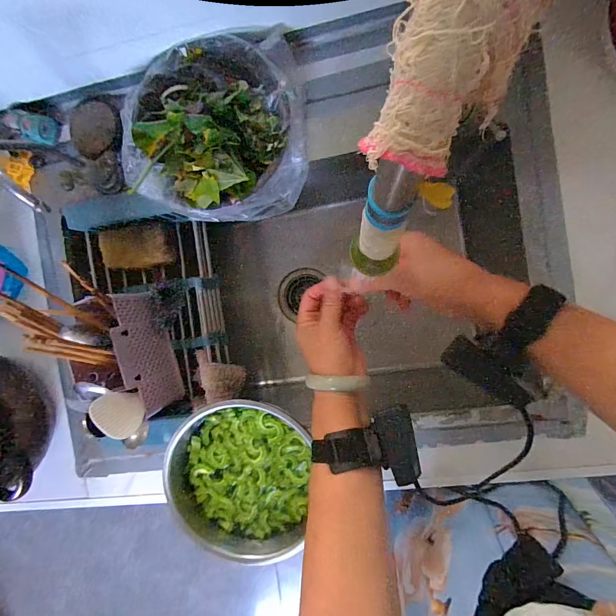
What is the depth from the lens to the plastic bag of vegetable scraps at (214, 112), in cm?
48.3
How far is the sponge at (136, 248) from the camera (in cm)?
58.7
